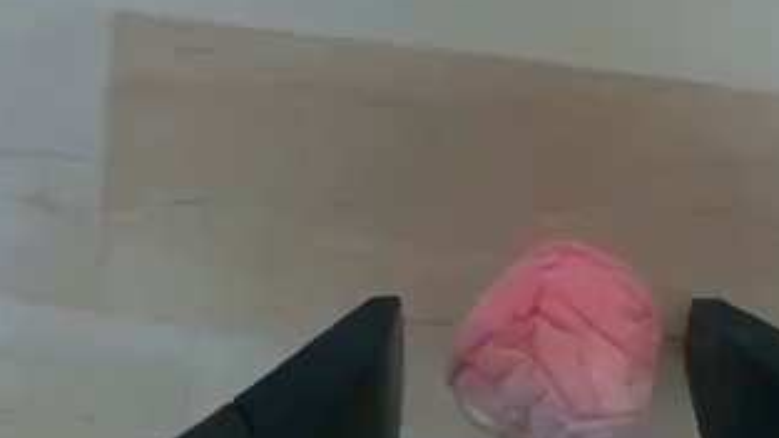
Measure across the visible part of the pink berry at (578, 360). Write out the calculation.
True size ≈ 2.3 cm
Edges: (479, 300), (647, 401)
Apparent size = √((647 − 479)² + (401 − 300)²) = 196 px
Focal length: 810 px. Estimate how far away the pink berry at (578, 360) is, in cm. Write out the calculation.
Depth = focal length × true size / apparent size = 810 × 2.3 / 196 = 9.5 cm
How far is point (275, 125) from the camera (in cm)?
11.5
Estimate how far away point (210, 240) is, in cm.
11.8
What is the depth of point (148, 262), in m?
0.120
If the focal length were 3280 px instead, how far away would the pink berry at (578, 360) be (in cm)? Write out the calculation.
Depth = focal length × true size / apparent size = 3280 × 2.3 / 196 = 38.5 cm
